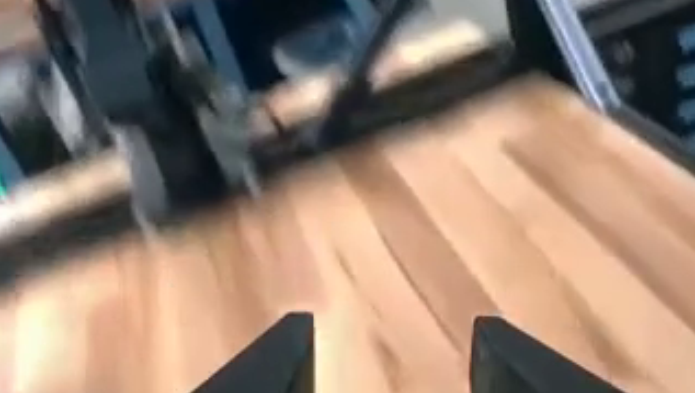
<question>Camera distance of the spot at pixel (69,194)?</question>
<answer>75.6 centimetres.</answer>
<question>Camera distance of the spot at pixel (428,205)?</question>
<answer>59.4 centimetres.</answer>
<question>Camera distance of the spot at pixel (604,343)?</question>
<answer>42.7 centimetres.</answer>
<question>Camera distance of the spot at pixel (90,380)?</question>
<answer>52.5 centimetres.</answer>
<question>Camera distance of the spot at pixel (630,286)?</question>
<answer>46.1 centimetres.</answer>
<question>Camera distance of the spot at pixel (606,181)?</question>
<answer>55.7 centimetres.</answer>
